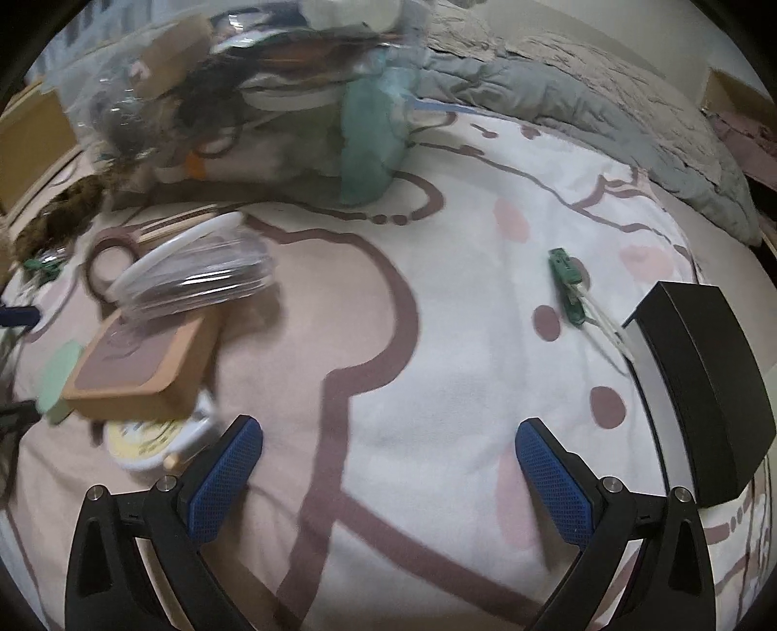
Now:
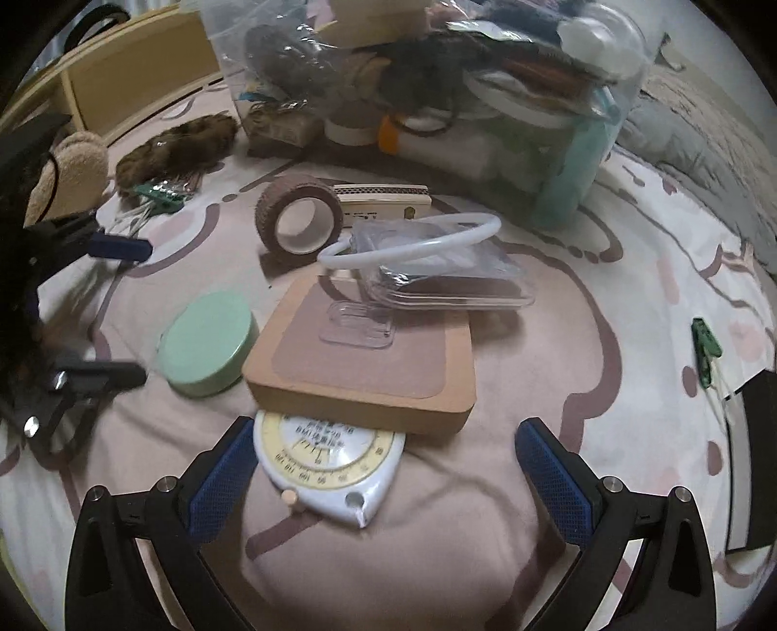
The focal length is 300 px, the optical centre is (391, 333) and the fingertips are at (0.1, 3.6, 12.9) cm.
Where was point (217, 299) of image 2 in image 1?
[70, 345]
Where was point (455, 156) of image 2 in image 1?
[249, 165]
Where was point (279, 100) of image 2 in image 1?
[119, 157]
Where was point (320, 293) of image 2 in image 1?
[116, 322]
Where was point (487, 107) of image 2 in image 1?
[261, 110]
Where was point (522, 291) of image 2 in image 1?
[253, 278]
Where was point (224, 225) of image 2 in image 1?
[82, 282]
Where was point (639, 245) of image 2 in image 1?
[473, 193]
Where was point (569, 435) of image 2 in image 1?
[332, 415]
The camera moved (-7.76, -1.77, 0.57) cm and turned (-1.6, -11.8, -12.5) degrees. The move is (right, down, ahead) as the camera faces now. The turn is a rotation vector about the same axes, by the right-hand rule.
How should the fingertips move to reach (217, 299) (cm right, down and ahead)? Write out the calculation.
Same point in image 1: (70, 345)
Lens distortion: too large to triangulate
Depth ≈ 11.9 cm
Right of the camera ≈ -7.9 cm
Down from the camera ≈ -1.6 cm
From the fingertips = (right, down, depth) - fingertips = (-7.9, -1.6, 11.9) - (0.1, 3.6, 12.9) = (-8.0, -5.2, -1.0) cm
Between the fingers? no
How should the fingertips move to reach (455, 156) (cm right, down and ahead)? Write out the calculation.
Same point in image 1: (249, 165)
Lens distortion: too large to triangulate
Depth ≈ 17.1 cm
Right of the camera ≈ 4.3 cm
Down from the camera ≈ -11.8 cm
From the fingertips = (right, down, depth) - fingertips = (4.3, -11.8, 17.1) - (0.1, 3.6, 12.9) = (4.2, -15.4, 4.2) cm
Between the fingers? no
